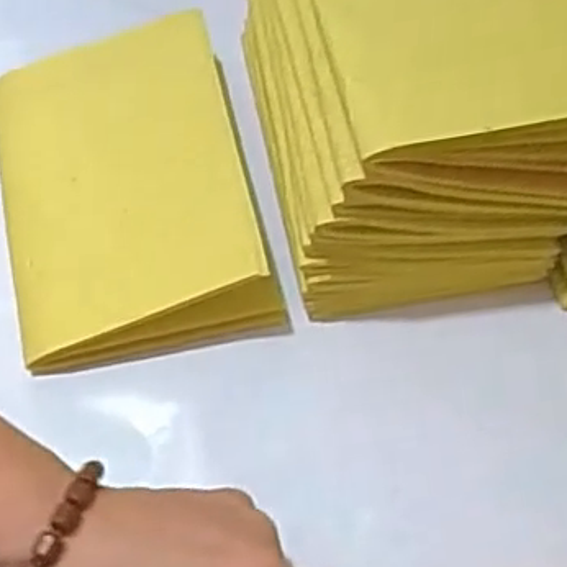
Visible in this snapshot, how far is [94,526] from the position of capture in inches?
12.09

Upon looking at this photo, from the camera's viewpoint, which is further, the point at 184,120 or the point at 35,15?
the point at 35,15

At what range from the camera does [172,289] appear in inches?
16.26

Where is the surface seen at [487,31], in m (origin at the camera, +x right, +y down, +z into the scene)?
(0.075, -0.093, 0.367)

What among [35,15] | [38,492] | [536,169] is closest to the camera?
[38,492]

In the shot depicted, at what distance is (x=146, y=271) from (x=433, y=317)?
0.139 meters

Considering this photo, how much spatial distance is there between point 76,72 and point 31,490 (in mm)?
246

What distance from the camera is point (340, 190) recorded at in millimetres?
380

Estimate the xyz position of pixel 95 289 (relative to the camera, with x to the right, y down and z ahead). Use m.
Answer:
(-0.081, 0.002, 0.424)

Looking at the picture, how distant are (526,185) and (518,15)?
0.217 ft

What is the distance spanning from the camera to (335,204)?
1.259ft

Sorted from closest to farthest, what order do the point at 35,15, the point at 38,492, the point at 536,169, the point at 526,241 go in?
the point at 38,492 → the point at 536,169 → the point at 526,241 → the point at 35,15

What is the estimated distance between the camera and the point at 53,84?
1.589ft

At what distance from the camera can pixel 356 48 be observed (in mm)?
380

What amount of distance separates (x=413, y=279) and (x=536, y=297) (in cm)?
6.6

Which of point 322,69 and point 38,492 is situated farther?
point 322,69

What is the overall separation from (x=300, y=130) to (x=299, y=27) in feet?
0.148

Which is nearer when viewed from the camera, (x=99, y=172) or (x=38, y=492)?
(x=38, y=492)

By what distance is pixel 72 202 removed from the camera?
44.7 centimetres

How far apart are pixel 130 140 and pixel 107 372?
0.108 metres

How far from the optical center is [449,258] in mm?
436

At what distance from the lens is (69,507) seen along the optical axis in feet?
0.986

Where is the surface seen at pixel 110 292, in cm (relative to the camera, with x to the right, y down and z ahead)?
(-7.4, 0.4, 41.9)
